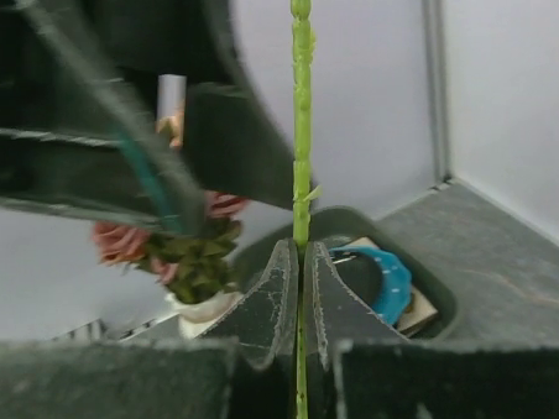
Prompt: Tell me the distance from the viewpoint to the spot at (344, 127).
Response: about 87.5 centimeters

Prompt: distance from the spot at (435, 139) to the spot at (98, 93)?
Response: about 89.2 centimeters

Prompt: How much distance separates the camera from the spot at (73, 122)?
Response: about 16.3 centimeters

